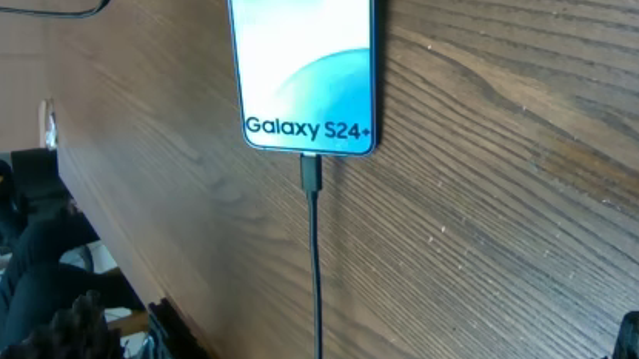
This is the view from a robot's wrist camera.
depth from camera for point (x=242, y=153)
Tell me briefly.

Relative to the camera, point (x=242, y=153) sits at a depth of 0.38 m.

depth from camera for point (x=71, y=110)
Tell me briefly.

Relative to the camera, point (x=71, y=110) sits at a depth of 0.71 m.

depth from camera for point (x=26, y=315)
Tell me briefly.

Relative to the camera, point (x=26, y=315) sits at a depth of 1.46 m.

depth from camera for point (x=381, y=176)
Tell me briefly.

Relative to the camera, point (x=381, y=176) sits at a depth of 0.27 m.

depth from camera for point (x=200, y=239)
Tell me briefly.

Relative to the camera, point (x=200, y=239) sits at a depth of 0.46 m.

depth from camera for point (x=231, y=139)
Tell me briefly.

Relative to the camera, point (x=231, y=139) sits at a depth of 0.38 m.

